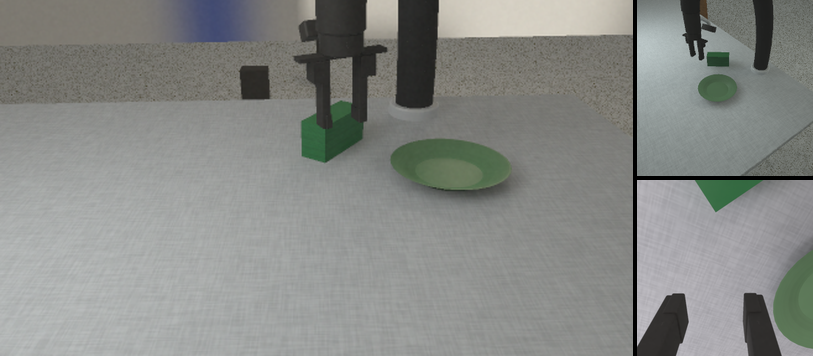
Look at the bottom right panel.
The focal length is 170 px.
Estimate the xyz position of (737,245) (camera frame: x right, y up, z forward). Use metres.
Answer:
(0.013, 0.025, 0.188)

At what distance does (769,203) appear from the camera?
16.8 centimetres

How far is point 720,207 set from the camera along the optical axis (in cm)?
11.5

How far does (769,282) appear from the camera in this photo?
209mm

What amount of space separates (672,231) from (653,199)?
0.04m

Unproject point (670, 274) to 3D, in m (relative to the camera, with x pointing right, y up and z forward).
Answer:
(-0.066, -0.008, 0.205)

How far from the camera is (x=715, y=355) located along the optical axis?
0.883 ft

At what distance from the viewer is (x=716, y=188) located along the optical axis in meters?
0.11

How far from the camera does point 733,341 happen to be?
0.837 feet

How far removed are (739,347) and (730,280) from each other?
12.2 centimetres

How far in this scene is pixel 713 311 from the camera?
0.755 ft

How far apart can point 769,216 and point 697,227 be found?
76mm

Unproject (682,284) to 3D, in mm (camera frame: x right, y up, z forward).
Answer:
(-53, -21, 211)

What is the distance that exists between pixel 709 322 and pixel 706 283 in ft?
0.21

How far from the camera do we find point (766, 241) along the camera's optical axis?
0.607 ft

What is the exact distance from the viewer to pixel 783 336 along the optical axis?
25.0 cm
